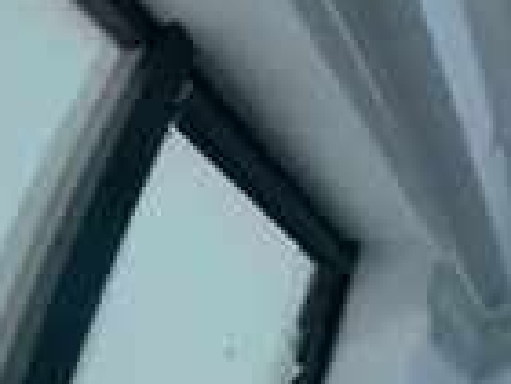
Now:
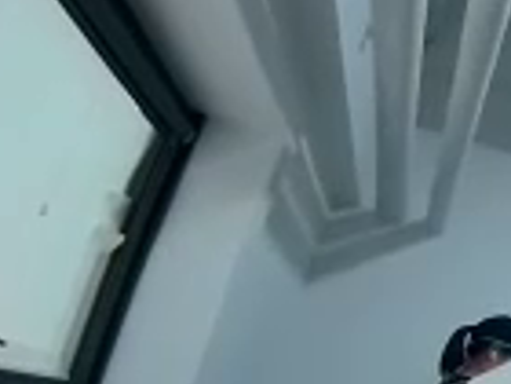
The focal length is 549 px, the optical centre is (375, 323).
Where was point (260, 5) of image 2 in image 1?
[393, 136]
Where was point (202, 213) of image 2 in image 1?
[370, 334]
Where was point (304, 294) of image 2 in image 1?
out of view
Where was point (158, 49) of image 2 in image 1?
[308, 192]
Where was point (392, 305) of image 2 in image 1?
out of view
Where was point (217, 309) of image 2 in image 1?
out of view
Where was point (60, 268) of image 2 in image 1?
out of view
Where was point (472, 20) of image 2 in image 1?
out of view
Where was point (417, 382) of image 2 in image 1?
out of view
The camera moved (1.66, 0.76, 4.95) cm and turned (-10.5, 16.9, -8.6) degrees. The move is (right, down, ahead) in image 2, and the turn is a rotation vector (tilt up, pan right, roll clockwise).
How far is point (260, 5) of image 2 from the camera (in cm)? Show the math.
In image 1: (393, 136)
Lens distortion: too large to triangulate
Depth ≈ 110.5 cm
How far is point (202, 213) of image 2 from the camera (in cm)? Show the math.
In image 1: (370, 334)
Lens distortion: too large to triangulate
Depth ≈ 149.9 cm
